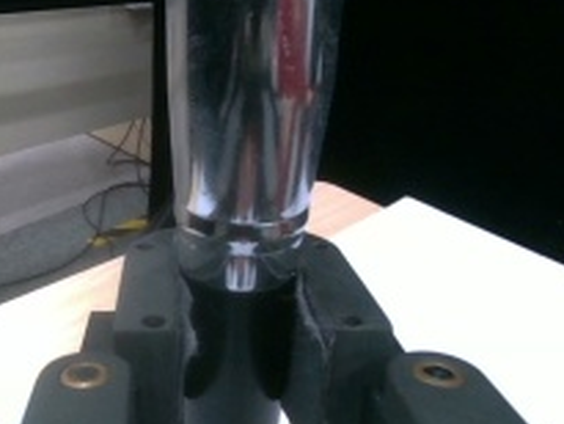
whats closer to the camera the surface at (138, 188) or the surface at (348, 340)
surface at (348, 340)
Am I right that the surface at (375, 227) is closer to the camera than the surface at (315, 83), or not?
no
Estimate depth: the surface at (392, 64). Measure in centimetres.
118.3
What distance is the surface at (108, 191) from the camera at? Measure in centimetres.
193.5
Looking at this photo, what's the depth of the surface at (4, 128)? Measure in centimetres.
143.5
